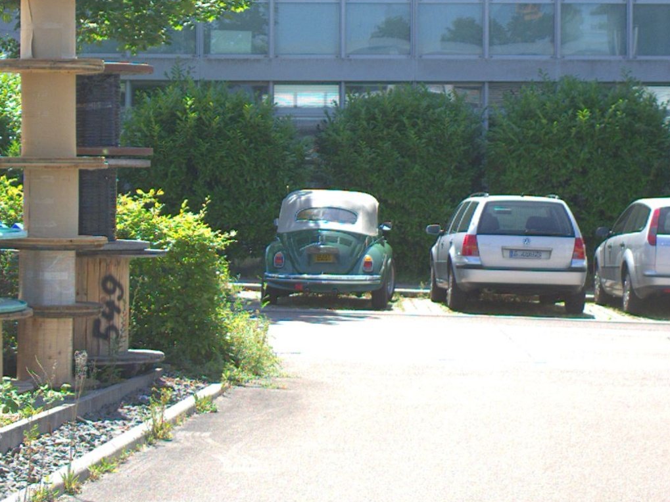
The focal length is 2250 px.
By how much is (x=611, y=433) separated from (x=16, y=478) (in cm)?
470

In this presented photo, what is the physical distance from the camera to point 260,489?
11.9 metres

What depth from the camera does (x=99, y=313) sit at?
15.6m

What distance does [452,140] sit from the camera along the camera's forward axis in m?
34.5

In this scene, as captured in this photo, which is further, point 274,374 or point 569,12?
point 569,12

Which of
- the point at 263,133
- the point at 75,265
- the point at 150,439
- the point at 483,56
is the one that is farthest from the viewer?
the point at 483,56

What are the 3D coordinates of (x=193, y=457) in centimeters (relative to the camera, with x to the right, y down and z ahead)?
(-83, 121, 1331)

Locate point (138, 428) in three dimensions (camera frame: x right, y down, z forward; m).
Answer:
(-1.23, 1.10, 14.08)

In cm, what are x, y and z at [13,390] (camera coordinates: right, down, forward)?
(-216, 94, 1508)

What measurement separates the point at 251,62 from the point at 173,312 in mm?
19916

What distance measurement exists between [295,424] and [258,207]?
744 inches

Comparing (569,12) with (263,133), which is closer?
(263,133)

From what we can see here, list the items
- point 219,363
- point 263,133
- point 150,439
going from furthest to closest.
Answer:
1. point 263,133
2. point 219,363
3. point 150,439

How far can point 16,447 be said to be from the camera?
1209 centimetres

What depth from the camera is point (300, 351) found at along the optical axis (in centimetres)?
2116

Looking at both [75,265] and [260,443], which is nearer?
[260,443]

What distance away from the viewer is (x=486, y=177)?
3451cm

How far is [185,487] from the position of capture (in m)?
12.0

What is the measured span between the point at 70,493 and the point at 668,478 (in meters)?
3.44

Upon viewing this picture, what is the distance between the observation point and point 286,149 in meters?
33.8

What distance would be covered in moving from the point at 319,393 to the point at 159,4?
12.5 metres

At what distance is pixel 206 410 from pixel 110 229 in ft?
6.56

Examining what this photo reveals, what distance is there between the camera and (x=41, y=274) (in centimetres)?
1764
